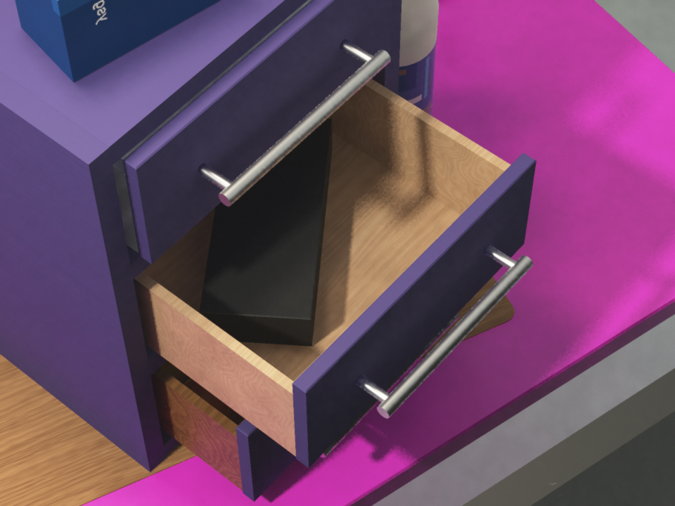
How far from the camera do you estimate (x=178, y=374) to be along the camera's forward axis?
135.6 cm

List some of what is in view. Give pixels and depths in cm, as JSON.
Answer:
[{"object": "box", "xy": [271, 250], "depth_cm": 122.9}]

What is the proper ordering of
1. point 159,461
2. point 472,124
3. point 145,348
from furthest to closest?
point 472,124, point 159,461, point 145,348

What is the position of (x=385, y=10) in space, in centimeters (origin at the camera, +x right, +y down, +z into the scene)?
(3.5, -17.6, 119.0)

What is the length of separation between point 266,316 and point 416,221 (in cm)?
16.5

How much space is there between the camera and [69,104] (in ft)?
3.40

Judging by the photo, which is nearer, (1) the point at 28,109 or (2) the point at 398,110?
(1) the point at 28,109

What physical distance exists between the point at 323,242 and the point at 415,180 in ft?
0.30

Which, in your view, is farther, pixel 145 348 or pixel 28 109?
pixel 145 348

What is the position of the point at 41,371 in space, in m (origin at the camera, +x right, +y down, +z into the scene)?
(-0.242, 0.097, 1.346)

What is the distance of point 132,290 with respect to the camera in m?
1.14

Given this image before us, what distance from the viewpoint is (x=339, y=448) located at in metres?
1.34

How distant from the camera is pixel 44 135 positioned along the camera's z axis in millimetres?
1024

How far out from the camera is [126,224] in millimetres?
1105

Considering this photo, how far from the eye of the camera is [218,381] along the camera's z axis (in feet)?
3.87

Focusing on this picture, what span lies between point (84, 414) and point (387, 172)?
1.042ft

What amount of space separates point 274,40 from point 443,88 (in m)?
0.49

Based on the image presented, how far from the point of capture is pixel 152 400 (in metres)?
1.26
